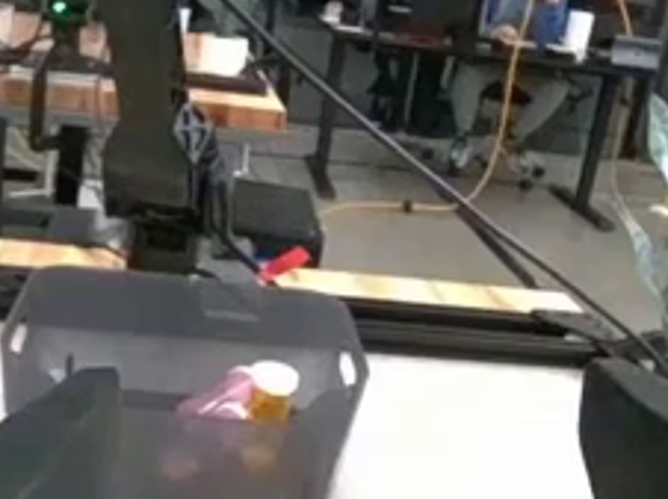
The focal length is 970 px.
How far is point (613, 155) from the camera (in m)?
3.840
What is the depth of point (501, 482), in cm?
56.8
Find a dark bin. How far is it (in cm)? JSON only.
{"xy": [172, 329], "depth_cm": 61.8}
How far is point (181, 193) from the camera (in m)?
0.654
